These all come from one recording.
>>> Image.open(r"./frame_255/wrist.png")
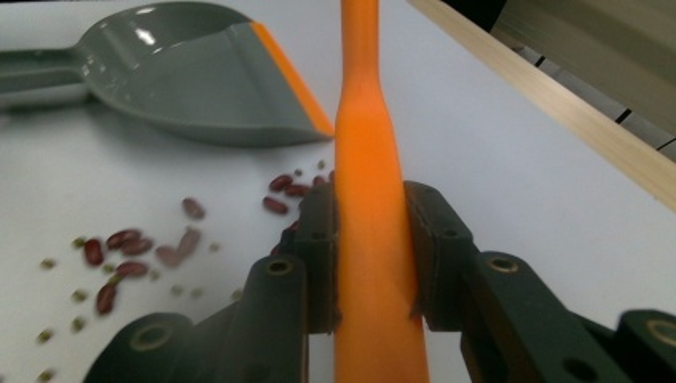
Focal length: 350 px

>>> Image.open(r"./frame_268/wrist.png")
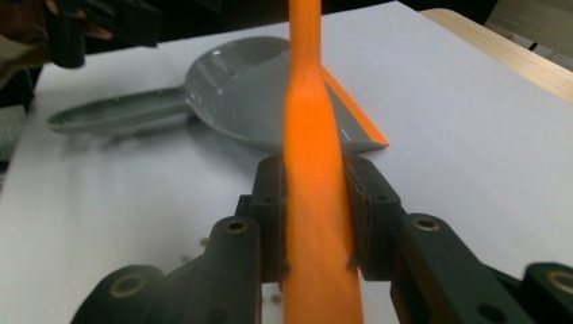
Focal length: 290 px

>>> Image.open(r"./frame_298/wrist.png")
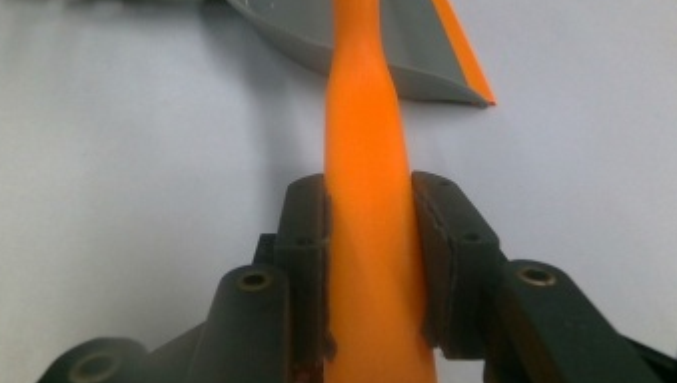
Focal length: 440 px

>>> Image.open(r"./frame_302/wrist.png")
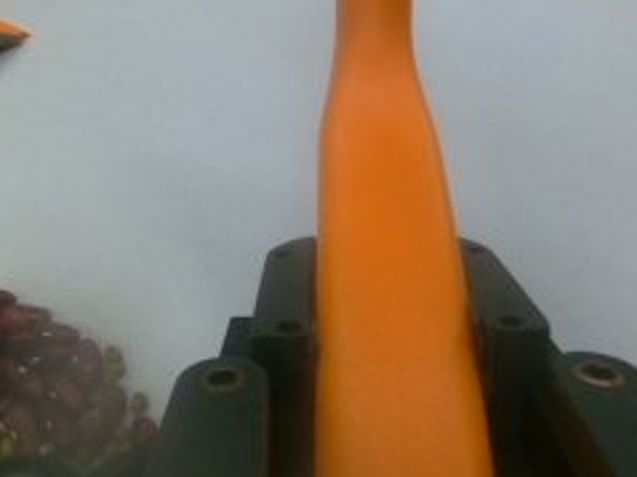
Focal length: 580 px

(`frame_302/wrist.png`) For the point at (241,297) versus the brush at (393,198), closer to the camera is the brush at (393,198).
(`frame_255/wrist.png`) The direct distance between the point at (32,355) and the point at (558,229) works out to 28.4 cm.
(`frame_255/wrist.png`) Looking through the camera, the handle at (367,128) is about 9.7 cm away.
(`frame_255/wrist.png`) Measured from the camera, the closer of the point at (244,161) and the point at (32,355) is the point at (32,355).
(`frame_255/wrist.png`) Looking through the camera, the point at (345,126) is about 10.3 cm away.
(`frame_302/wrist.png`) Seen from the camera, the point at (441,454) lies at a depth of 6.8 cm.
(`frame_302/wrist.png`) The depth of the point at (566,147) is 22.0 cm.
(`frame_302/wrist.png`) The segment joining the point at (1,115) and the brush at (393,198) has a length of 19.3 cm.
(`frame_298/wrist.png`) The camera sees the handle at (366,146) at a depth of 9.7 cm.
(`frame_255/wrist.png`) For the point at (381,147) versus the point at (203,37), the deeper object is the point at (203,37).
